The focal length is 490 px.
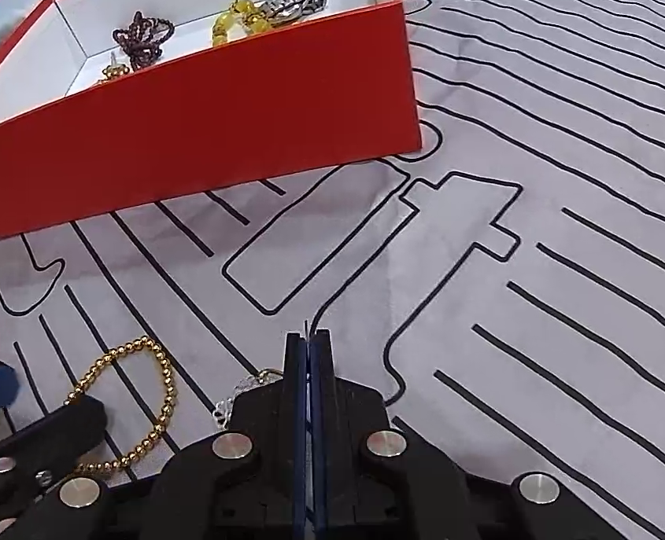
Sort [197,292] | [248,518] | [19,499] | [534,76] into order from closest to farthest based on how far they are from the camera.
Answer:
[248,518] → [19,499] → [197,292] → [534,76]

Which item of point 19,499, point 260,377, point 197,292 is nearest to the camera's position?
point 19,499

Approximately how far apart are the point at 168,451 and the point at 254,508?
0.286 ft

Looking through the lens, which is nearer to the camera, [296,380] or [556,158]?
[296,380]

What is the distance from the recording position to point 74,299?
0.610 ft

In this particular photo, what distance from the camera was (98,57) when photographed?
310 mm

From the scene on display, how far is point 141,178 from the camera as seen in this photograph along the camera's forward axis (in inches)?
7.54

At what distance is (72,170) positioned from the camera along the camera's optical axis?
183 mm

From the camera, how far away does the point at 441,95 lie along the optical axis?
0.664ft

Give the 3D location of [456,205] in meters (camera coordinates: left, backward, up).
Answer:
(-0.044, -0.170, 0.023)

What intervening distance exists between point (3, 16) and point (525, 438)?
54.3cm

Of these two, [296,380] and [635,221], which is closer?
[296,380]

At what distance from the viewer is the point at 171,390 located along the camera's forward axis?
0.156 m

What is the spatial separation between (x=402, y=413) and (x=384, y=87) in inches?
4.26

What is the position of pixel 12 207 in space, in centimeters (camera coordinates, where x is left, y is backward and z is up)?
(15.6, -20.0, 2.8)

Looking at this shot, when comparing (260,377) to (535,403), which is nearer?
(535,403)

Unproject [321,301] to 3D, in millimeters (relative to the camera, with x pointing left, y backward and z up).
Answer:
(4, -163, -11)

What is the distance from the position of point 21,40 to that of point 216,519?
313mm

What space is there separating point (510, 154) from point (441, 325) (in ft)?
0.250

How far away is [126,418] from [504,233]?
0.475 ft

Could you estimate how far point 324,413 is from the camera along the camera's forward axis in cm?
9.1

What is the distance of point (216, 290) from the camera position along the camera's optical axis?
17.4 cm

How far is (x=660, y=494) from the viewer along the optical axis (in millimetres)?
104
